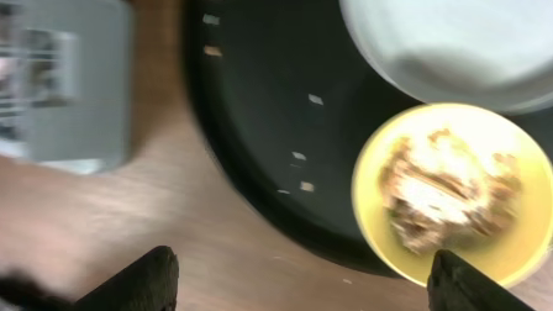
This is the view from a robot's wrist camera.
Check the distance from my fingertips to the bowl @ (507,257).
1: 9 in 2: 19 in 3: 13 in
1
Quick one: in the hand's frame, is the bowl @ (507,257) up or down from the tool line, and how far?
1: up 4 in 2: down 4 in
2
